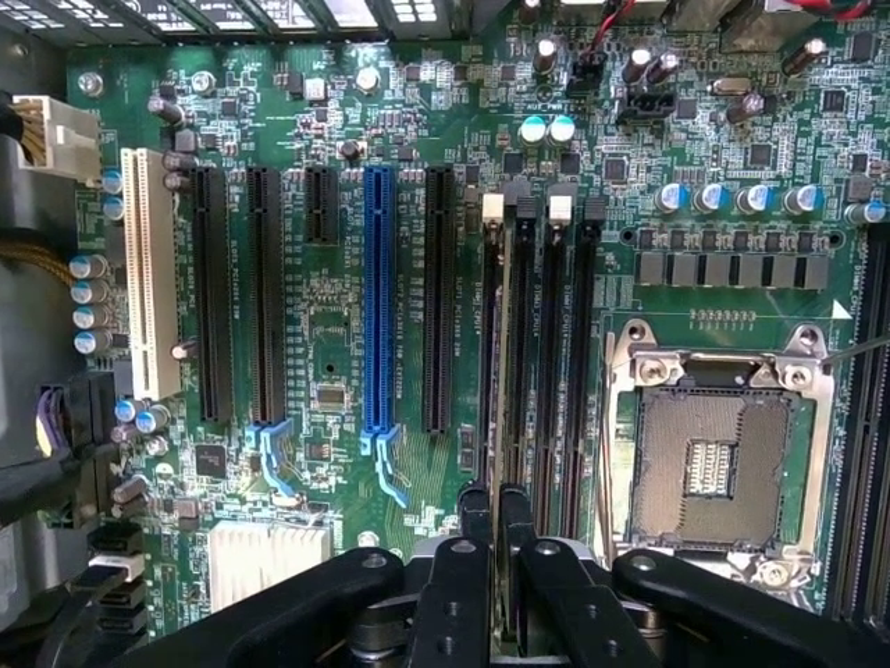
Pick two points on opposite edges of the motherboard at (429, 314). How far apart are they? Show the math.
Actual size: about 27.1 cm
Endpoints: (83, 327), (874, 299)
Size in pixels = sqrt((874 - 83)^2 + (327 - 299)^2) = 791 px
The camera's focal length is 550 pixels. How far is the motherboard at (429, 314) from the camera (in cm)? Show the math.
Depth = focal length * actual size / size in pixels = 550 * 27.1 / 791 = 18.8 cm
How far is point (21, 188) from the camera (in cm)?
18.7
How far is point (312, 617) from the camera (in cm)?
8.7
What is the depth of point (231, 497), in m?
0.210
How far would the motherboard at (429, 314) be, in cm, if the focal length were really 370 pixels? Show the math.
Depth = focal length * actual size / size in pixels = 370 * 27.1 / 791 = 12.7 cm
